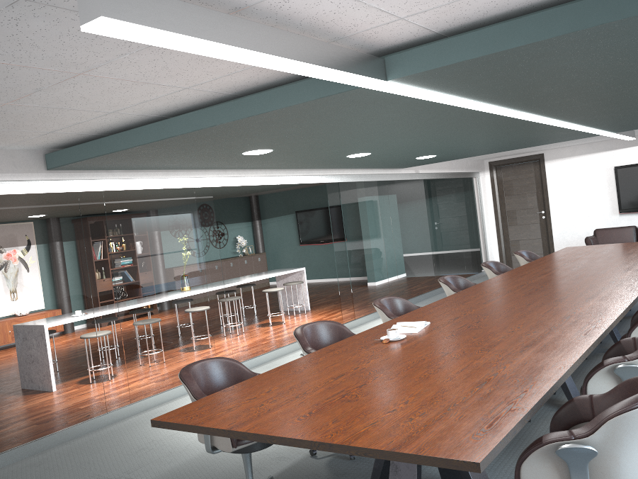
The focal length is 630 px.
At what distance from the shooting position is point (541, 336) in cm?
316

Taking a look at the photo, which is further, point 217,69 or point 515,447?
point 515,447

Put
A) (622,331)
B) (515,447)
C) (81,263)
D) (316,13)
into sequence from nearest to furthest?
(316,13), (515,447), (81,263), (622,331)

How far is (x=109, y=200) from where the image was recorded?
17.1 ft

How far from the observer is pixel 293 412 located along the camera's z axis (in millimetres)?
2387

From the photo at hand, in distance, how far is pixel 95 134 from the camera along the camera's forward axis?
433 cm

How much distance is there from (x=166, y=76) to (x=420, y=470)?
216cm

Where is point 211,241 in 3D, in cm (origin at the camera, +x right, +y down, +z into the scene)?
(-106, 2, 614)

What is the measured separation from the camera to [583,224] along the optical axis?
443 inches

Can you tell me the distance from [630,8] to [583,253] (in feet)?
16.4

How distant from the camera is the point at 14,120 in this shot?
3562 millimetres

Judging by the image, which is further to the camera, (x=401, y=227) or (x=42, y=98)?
(x=401, y=227)

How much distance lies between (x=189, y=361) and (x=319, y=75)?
3.82m

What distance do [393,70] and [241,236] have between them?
1241 centimetres

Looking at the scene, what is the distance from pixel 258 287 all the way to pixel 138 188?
956 cm

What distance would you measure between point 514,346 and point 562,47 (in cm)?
138

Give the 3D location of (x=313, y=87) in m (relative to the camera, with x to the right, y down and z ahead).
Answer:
(-0.03, -0.78, 3.22)

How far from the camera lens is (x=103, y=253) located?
5118mm

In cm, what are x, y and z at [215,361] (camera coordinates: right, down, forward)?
(-55, 65, 333)

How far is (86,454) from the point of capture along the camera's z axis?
4.35 m

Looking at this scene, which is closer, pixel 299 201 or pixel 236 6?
pixel 236 6

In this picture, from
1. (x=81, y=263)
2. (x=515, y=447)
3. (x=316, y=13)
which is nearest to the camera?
(x=316, y=13)

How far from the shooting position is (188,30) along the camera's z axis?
194 centimetres
